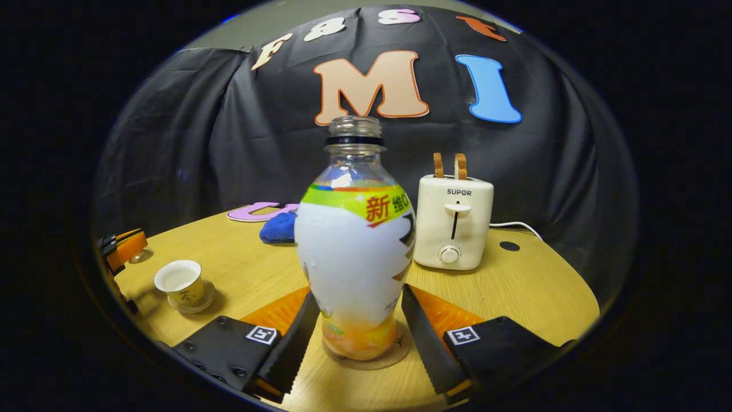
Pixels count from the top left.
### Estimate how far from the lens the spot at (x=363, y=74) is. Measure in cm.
41.5 centimetres

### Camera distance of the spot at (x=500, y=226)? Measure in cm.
38.8 centimetres

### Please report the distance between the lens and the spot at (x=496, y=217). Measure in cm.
38.6 centimetres

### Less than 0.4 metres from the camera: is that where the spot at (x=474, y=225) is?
yes

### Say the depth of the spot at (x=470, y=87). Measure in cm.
31.3 centimetres

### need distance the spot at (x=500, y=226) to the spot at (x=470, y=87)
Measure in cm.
42.7 centimetres

